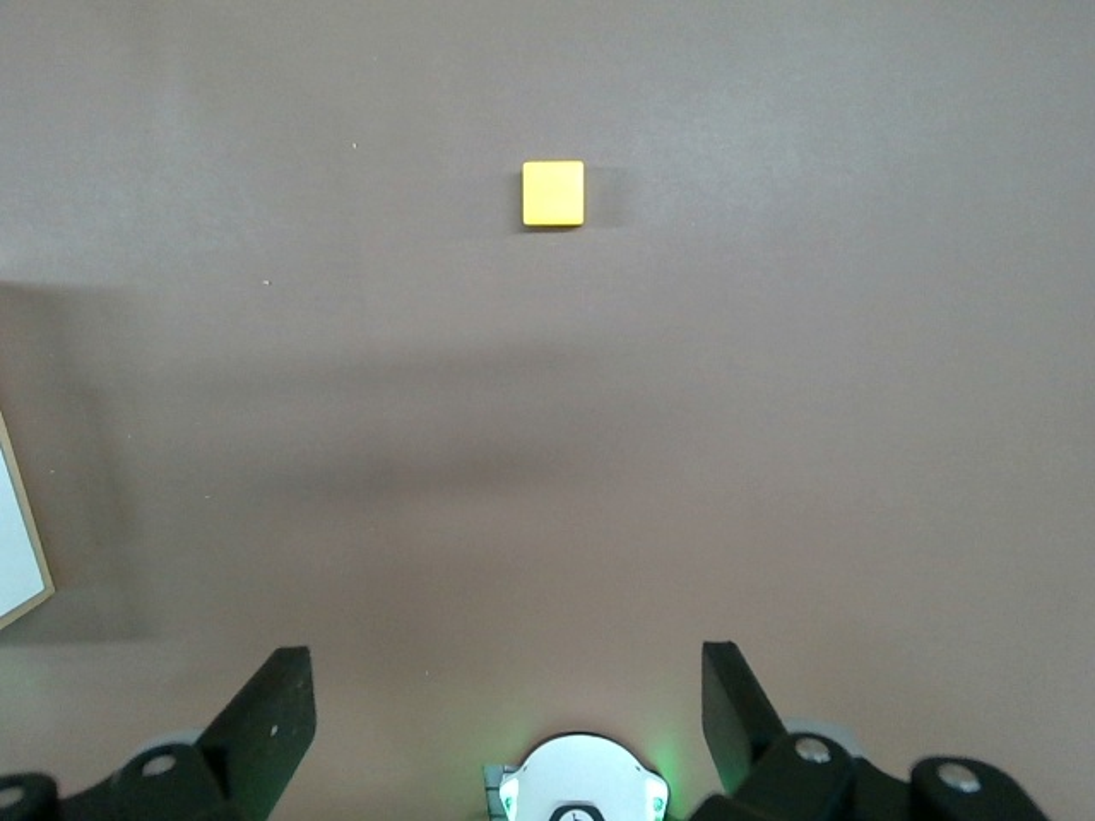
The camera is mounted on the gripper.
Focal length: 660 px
**Before I do anything, I need to know how wide the yellow block at (553, 183) is. Give it in cm. Round it.**
It measures about 5 cm.

**From where this photo was taken, how far away is the yellow block at (553, 183) in cm? Round it.**
It's roughly 55 cm from the lens.

